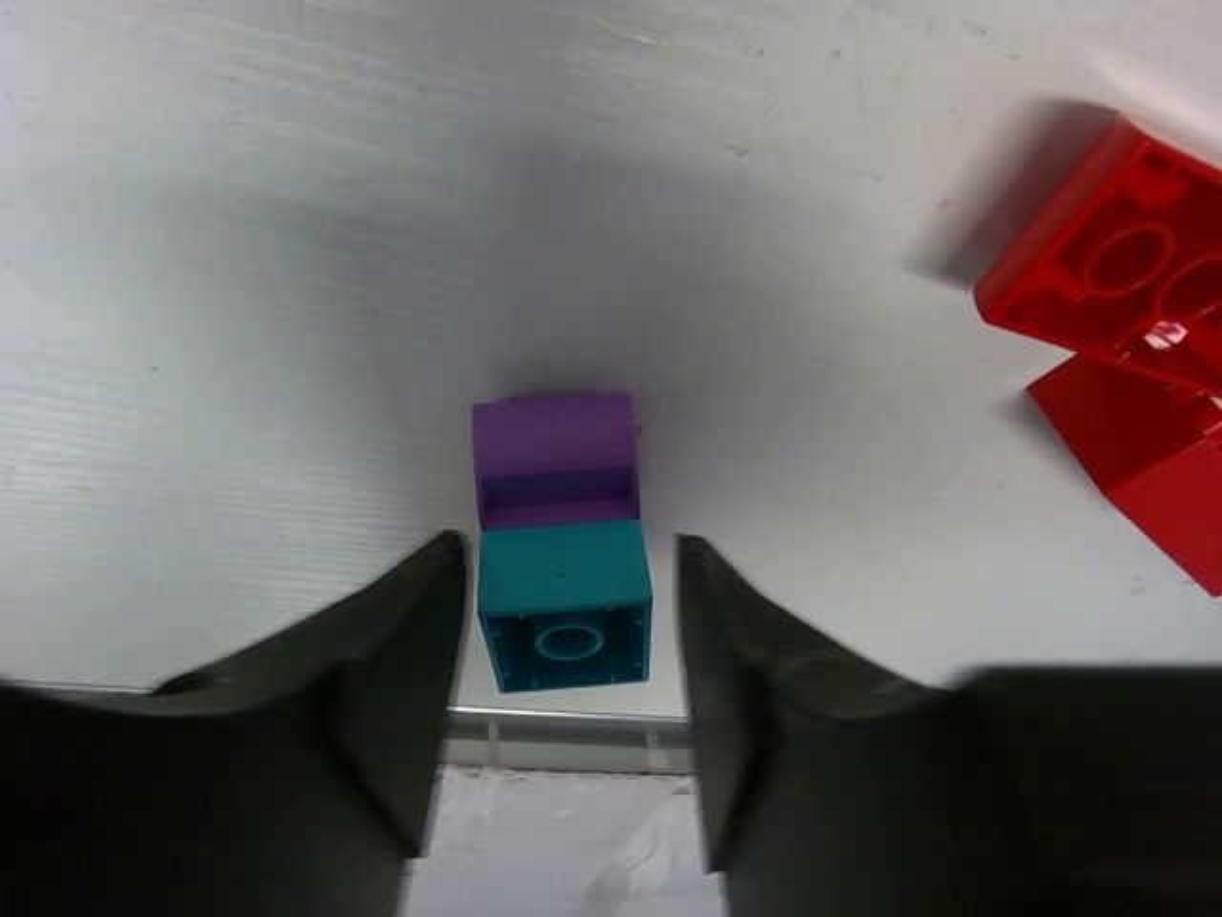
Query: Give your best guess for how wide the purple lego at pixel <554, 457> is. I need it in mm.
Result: approximately 30 millimeters
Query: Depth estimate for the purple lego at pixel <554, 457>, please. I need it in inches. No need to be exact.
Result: approximately 6 inches
